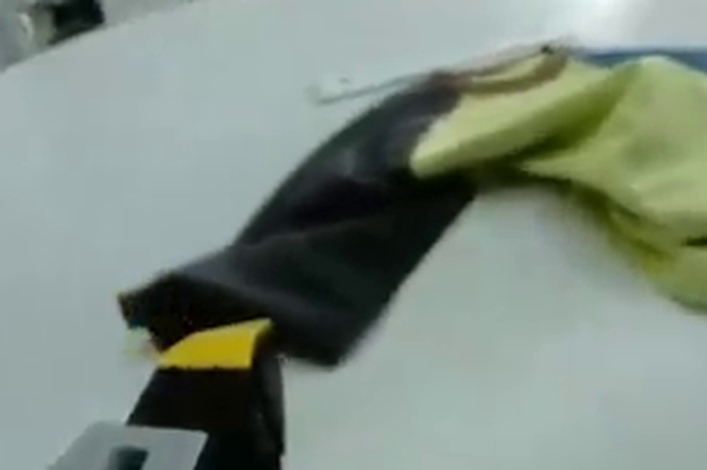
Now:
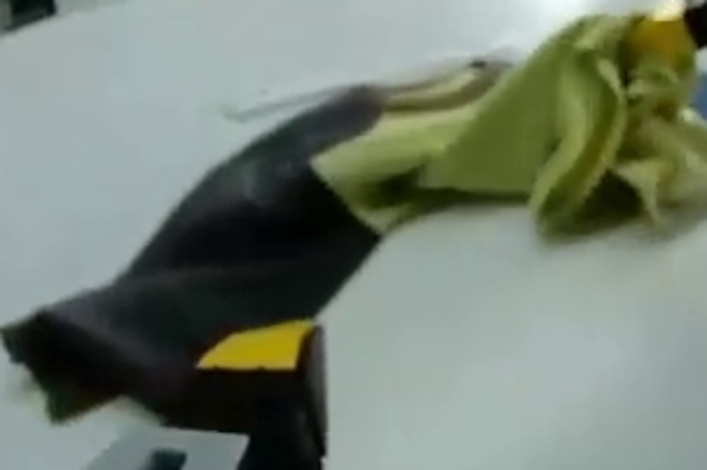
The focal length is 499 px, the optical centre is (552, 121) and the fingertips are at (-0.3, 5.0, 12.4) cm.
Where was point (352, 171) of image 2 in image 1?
[436, 151]
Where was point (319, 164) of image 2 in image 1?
[408, 145]
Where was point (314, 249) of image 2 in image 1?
[402, 223]
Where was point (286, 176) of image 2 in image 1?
[383, 155]
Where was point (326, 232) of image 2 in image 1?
[413, 208]
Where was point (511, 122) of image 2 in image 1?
[584, 105]
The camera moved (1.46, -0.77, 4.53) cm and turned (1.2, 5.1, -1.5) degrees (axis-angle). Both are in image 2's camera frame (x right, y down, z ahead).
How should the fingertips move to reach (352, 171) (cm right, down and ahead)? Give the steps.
Same point in image 1: (436, 151)
Lens distortion: too large to triangulate
Depth ≈ 24.9 cm
Right of the camera ≈ -10.6 cm
Down from the camera ≈ 2.7 cm
From the fingertips = (right, down, depth) - fingertips = (-10.6, 2.7, 24.9) - (-0.3, 5.0, 12.4) = (-10.3, -2.3, 12.5) cm
Between the fingers? no
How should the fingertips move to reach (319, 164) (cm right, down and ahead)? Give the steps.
Same point in image 1: (408, 145)
Lens distortion: too large to triangulate
Depth ≈ 24.6 cm
Right of the camera ≈ -12.5 cm
Down from the camera ≈ 2.3 cm
From the fingertips = (right, down, depth) - fingertips = (-12.5, 2.3, 24.6) - (-0.3, 5.0, 12.4) = (-12.2, -2.7, 12.2) cm
Between the fingers? no
